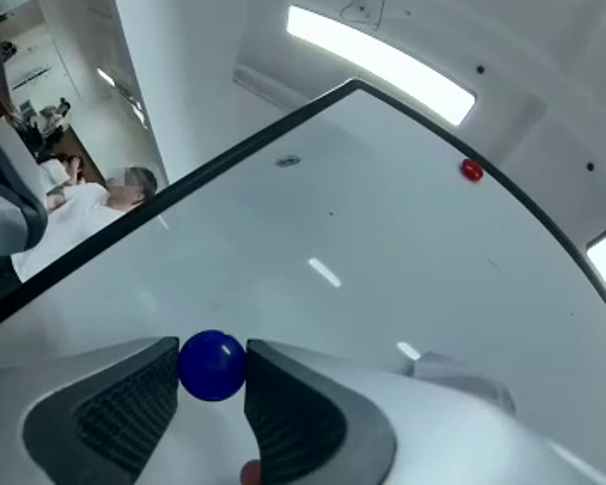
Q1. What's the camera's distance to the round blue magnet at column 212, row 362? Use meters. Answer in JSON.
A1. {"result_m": 0.108}

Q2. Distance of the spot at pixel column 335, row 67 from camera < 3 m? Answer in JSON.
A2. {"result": true}

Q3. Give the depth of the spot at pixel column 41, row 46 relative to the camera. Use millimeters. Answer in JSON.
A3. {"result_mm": 2504}

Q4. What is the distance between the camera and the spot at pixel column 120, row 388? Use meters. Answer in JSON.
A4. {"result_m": 0.062}

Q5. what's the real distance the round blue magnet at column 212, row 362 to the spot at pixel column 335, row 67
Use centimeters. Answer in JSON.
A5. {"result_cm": 284.1}

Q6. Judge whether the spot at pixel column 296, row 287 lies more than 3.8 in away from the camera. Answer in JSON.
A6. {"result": true}

